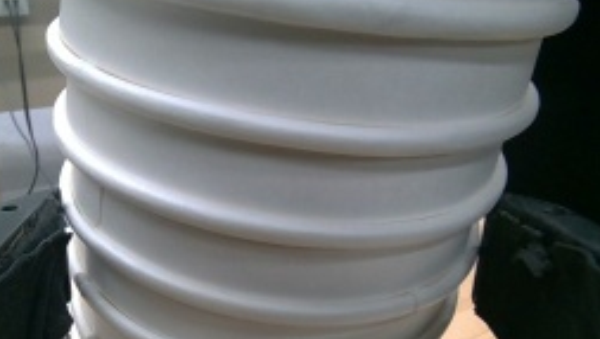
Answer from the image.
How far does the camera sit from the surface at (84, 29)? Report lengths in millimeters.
Approx. 62 mm
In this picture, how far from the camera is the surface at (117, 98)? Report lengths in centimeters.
Approx. 5.9 cm
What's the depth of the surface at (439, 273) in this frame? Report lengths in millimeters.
Approx. 76 mm
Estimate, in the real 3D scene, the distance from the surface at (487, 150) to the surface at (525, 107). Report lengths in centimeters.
Approx. 0.7 cm
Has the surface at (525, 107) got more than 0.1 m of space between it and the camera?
Nope
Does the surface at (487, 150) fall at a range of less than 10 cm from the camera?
Yep
